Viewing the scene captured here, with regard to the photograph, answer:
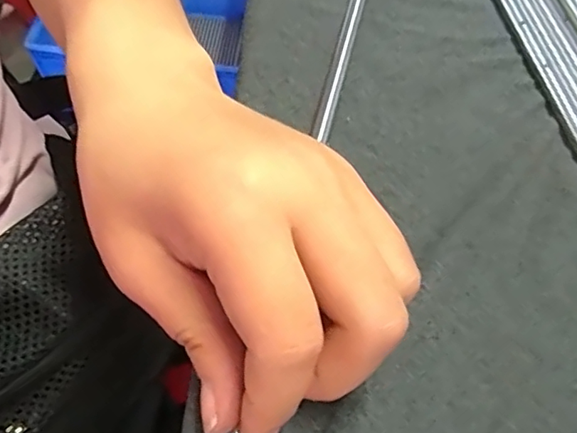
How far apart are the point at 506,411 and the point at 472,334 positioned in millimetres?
26

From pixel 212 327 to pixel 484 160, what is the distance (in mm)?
132

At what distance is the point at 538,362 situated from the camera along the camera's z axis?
6.70 inches

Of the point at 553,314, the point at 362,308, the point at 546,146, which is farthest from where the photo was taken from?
the point at 546,146

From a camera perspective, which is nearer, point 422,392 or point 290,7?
point 422,392

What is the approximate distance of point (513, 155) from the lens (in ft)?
0.72

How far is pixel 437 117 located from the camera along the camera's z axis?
0.23 metres

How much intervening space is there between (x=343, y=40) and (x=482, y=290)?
0.13 meters

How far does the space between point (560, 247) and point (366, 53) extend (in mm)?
121

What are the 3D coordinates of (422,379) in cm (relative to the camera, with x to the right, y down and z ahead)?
(4.3, 5.1, 16.6)

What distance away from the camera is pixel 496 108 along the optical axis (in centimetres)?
23.4

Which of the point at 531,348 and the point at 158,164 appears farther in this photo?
the point at 531,348

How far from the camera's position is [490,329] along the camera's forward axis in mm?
176

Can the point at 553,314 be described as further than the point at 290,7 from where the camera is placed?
No

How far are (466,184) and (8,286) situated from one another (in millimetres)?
209

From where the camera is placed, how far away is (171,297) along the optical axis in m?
0.15

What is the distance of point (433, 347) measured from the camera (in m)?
0.17

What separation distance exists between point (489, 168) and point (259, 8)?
131 millimetres

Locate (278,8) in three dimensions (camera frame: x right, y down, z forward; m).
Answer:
(-0.004, -0.097, 0.264)

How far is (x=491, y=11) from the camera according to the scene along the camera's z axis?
272 mm

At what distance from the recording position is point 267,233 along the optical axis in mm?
127

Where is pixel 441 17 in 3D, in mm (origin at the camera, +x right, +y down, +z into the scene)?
(75, -96, 267)

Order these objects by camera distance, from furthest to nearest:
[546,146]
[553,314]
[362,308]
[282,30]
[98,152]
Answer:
[282,30]
[546,146]
[553,314]
[98,152]
[362,308]
